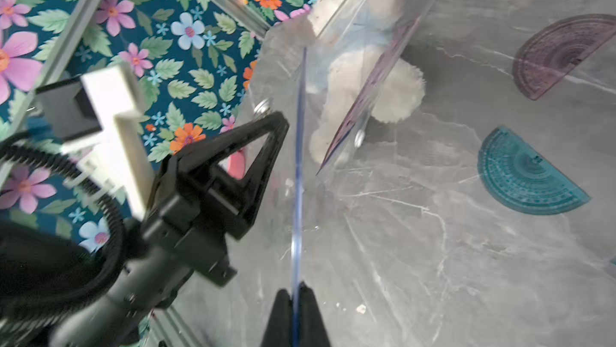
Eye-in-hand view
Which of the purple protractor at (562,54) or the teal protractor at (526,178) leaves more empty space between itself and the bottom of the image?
the purple protractor
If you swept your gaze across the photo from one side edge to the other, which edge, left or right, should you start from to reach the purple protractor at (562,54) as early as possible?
right
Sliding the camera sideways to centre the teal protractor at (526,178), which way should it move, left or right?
right
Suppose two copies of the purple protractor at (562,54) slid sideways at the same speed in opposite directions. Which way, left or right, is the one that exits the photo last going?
left
